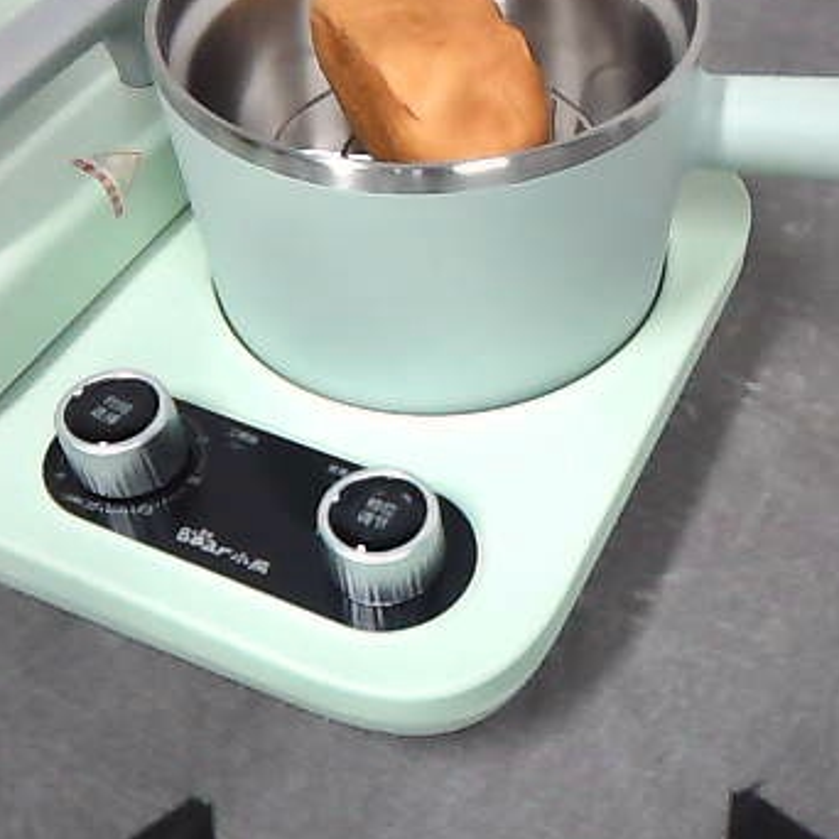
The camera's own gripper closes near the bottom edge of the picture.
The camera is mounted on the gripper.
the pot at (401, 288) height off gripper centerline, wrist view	3.4 cm up
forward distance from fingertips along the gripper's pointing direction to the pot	20.3 cm
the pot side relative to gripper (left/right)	left
